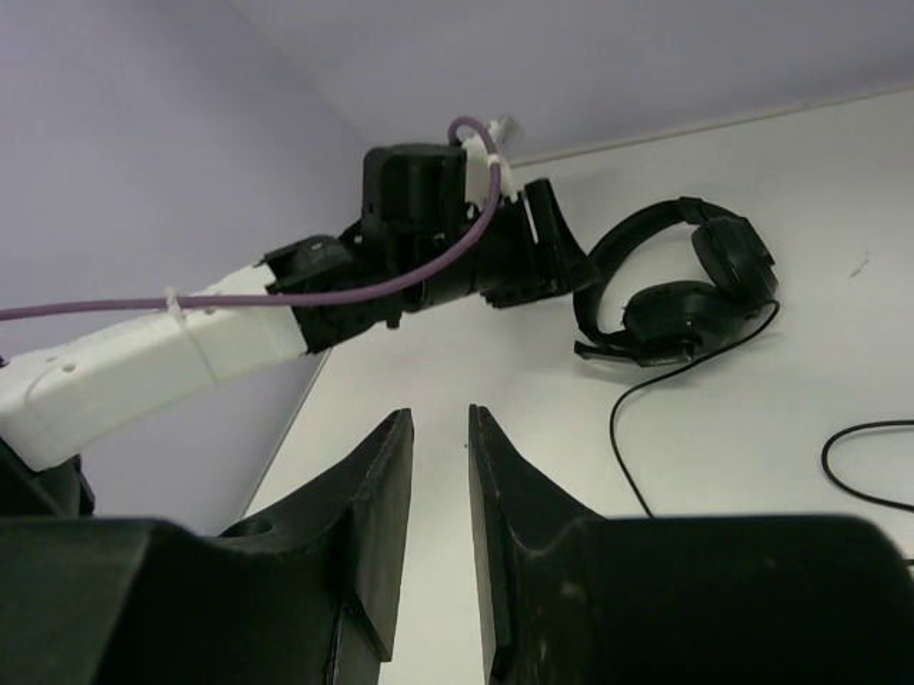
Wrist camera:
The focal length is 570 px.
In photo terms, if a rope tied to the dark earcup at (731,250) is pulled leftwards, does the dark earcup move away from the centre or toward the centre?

Toward the centre.

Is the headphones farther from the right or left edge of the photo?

Left.

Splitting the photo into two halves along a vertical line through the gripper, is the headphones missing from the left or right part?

Left.

